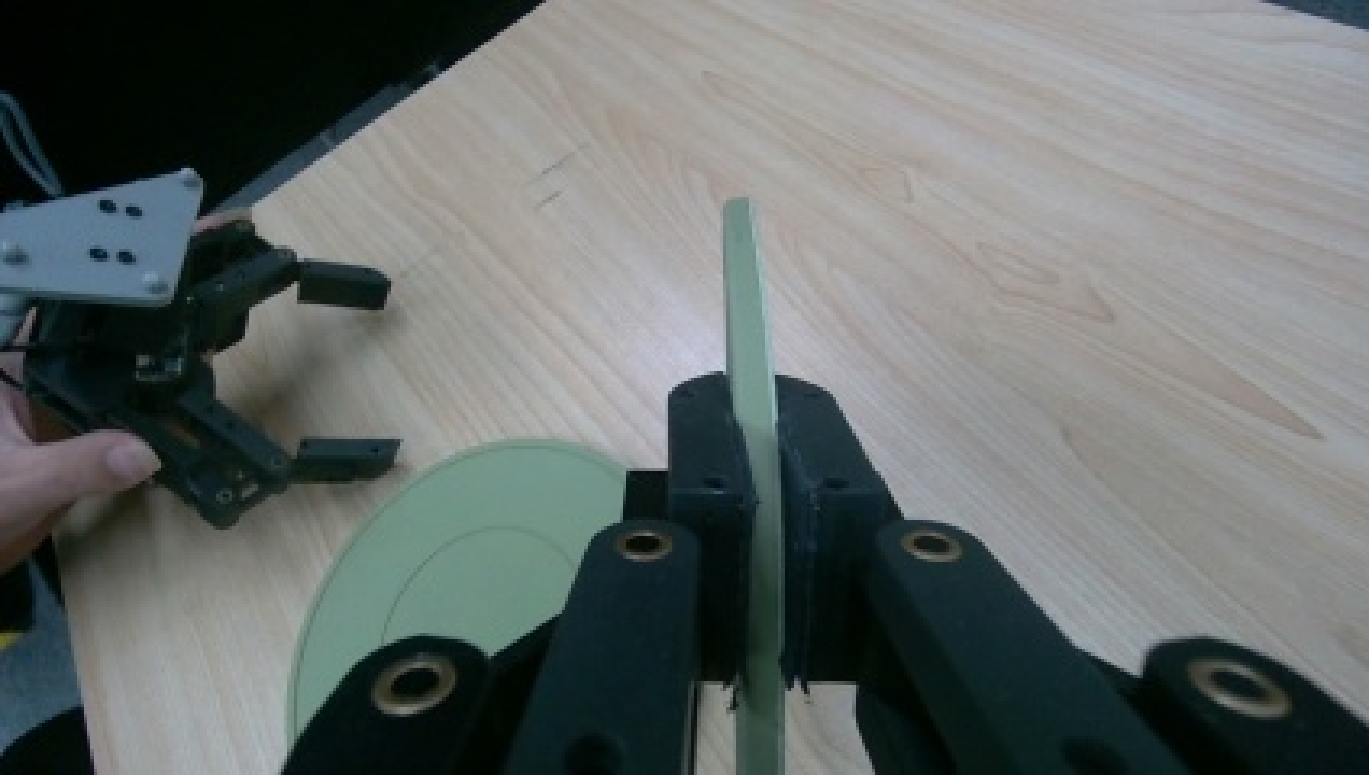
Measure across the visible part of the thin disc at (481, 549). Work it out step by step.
Actual span ≈ 14.4 cm
Edge pixels: (295, 666), (615, 466)
Span in the image = √((615 - 295)² + (666 - 466)²) = 377 px
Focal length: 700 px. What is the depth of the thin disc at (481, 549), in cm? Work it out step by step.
Distance = focal length · actual span / span in the image = 700 · 14.4 / 377 = 26.7 cm
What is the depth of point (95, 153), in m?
0.643
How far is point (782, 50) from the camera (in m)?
0.392
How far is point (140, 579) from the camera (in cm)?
32.0
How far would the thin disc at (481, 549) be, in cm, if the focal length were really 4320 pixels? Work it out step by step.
Distance = focal length · actual span / span in the image = 4320 · 14.4 / 377 = 165.0 cm
